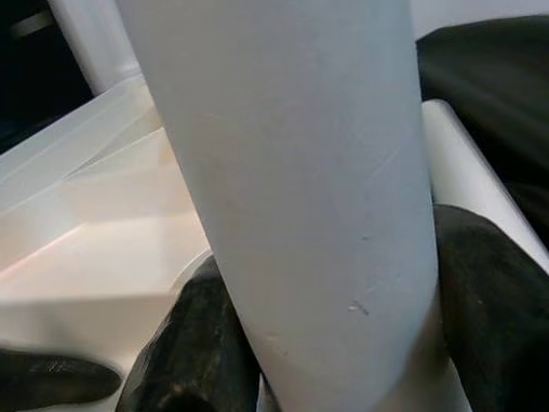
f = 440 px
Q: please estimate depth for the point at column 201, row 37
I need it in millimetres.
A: 50
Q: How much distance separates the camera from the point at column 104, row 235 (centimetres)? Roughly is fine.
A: 33
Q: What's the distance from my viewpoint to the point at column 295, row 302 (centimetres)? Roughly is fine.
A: 6
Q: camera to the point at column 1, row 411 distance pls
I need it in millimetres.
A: 152
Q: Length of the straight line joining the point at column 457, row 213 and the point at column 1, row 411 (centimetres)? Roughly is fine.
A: 16
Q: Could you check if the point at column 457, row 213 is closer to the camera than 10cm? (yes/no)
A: Yes.
